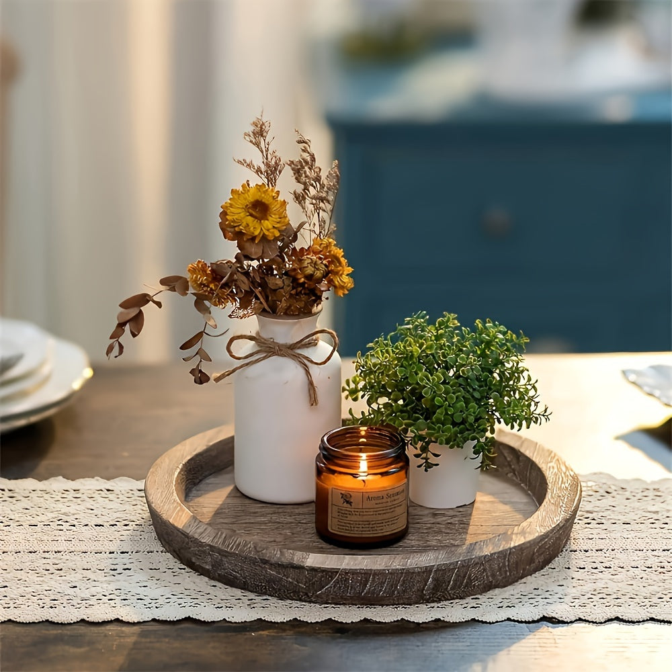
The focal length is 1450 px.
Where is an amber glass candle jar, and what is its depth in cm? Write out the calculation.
Position in the image: (362, 486)
Endpoints: (359, 546), (363, 427)
Apparent size = √((363 - 359)² + (546 - 427)²) = 119 px
Physical size ≈ 8.4 cm
Depth = focal length × physical size / apparent size = 1450 × 8.4 / 119 = 102.4 cm
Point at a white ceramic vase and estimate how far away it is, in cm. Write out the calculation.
Position in the image: (283, 415)
Endpoints: (270, 501), (298, 316)
Apparent size = √((298 - 270)² + (501 - 316)²) = 187 px
Physical size ≈ 14.1 cm
Depth = focal length × physical size / apparent size = 1450 × 14.1 / 187 = 109.3 cm
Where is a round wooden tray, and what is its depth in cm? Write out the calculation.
Position in the image: (363, 576)
Endpoints: (154, 526), (568, 533)
Apparent size = √((568 - 154)² + (533 - 526)²) = 414 px
Physical size ≈ 29.6 cm
Depth = focal length × physical size / apparent size = 1450 × 29.6 / 414 = 103.7 cm
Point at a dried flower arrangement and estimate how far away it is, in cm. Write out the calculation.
Position in the image: (259, 252)
Endpoints: (115, 357), (337, 163)
Apparent size = √((337 - 115)² + (357 - 163)²) = 295 px
Physical size ≈ 21.2 cm
Depth = focal length × physical size / apparent size = 1450 × 21.2 / 295 = 104.2 cm
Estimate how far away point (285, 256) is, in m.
1.045
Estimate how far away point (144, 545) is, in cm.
106.6
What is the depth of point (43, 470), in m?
1.200
